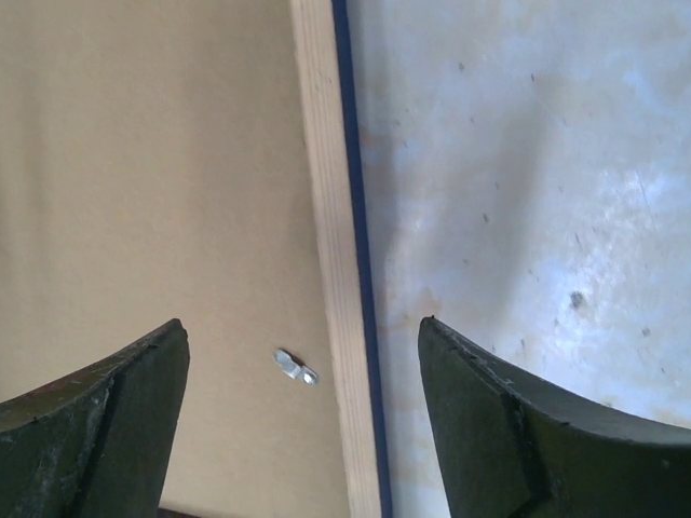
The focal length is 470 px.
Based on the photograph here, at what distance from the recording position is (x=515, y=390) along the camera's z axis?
0.09m

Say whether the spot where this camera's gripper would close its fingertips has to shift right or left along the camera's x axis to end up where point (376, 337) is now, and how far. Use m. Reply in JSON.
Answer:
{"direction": "right", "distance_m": 0.027}

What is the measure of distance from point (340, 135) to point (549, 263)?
9.0 cm

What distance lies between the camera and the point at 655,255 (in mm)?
164

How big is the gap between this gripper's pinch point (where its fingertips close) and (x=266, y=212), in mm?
62

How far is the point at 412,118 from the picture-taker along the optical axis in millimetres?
174

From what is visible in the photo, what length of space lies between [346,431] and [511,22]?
17.4cm

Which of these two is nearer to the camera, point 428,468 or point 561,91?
point 561,91

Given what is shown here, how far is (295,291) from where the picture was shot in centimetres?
19.9

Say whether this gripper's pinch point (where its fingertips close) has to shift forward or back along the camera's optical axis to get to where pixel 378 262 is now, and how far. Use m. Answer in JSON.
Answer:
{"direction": "forward", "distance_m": 0.047}

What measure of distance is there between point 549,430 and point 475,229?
0.12 meters

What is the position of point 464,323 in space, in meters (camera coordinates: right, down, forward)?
(0.048, 0.026, 0.192)

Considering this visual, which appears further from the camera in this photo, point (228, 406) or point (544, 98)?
point (228, 406)

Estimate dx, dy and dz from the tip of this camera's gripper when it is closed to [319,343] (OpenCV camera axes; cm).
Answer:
(0.2, 1.6, 5.6)

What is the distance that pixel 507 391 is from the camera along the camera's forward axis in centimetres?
8.9

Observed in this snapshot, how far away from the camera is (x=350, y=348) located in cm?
19.8

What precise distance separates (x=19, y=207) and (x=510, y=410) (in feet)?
0.84

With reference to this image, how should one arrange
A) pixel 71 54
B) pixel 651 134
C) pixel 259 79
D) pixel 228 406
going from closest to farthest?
pixel 651 134 → pixel 259 79 → pixel 71 54 → pixel 228 406

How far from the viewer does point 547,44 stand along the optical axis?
0.507 feet

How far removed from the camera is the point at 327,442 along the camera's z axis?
0.722 feet

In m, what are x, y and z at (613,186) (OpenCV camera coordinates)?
(0.090, -0.024, 0.161)

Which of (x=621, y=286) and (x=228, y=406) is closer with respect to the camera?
(x=621, y=286)

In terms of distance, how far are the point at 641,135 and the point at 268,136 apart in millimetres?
128

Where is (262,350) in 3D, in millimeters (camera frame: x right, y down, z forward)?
(-38, 42, 214)

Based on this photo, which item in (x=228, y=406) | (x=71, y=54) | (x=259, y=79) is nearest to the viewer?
(x=259, y=79)

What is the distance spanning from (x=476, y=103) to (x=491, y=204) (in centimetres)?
3.6

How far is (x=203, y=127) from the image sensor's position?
18.8cm
